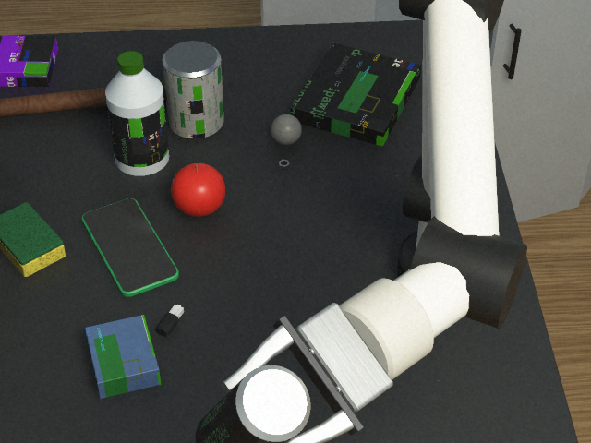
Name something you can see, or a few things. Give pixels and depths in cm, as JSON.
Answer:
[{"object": "bottle", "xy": [137, 117], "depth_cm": 144.8}]

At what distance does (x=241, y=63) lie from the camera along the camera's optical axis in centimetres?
167.9

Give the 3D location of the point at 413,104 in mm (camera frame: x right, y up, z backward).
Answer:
(159, 158, -1616)

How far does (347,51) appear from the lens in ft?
5.44

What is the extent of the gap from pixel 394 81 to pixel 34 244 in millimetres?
534

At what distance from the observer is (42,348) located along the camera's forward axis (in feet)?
4.33

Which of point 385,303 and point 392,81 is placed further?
point 392,81

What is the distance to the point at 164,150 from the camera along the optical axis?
1514mm

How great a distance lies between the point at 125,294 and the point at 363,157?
1.216 ft

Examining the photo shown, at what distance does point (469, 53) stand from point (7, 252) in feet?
2.15

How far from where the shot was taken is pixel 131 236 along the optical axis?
1429 millimetres

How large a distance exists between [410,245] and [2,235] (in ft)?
1.57

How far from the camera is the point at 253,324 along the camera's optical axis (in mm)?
1345

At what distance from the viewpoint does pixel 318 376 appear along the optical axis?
890 millimetres

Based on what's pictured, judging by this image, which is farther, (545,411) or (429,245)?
(545,411)

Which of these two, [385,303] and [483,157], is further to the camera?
[483,157]

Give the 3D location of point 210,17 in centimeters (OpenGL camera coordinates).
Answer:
(-23.9, 57.2, -334.8)

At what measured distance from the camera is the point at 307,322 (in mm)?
896
